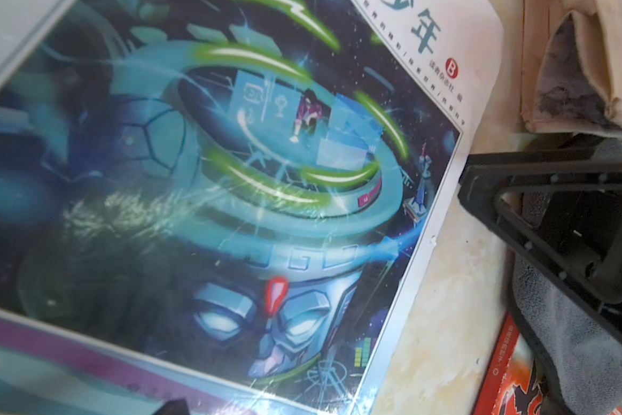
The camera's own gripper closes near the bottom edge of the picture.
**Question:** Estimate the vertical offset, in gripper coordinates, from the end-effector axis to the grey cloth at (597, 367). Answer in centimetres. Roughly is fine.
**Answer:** down by 18 cm

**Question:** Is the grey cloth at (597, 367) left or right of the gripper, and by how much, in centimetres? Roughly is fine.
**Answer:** right by 21 cm

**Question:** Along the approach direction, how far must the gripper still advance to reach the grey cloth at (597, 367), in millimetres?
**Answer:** about 166 mm

